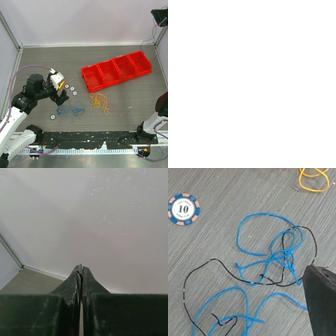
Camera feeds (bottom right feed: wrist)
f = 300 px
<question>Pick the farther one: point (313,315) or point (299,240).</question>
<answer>Point (299,240) lies farther out.</answer>
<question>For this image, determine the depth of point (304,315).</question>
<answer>It's 35.7 cm away.</answer>
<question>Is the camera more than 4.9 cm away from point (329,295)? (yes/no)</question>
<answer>Yes.</answer>
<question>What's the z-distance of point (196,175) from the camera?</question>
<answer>The camera is 36.5 cm from point (196,175).</answer>
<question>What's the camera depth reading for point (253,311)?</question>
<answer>Roughly 35.2 cm.</answer>
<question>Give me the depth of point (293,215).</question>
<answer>About 37.0 cm from the camera.</answer>
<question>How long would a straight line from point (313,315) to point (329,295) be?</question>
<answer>My estimate is 2.3 cm.</answer>
